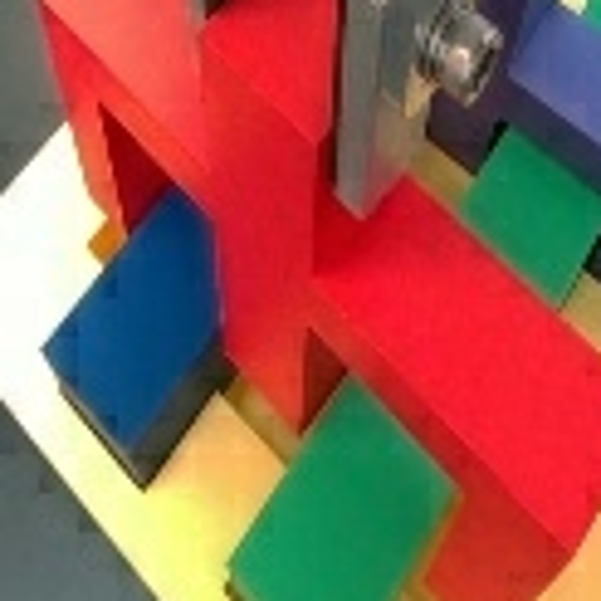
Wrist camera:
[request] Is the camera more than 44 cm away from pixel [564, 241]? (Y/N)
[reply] N
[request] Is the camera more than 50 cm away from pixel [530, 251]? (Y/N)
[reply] N
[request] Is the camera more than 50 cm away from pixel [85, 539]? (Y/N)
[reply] N
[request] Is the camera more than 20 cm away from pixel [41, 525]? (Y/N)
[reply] Y
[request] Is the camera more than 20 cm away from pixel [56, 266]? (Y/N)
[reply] Y
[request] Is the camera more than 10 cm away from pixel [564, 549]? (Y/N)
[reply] Y
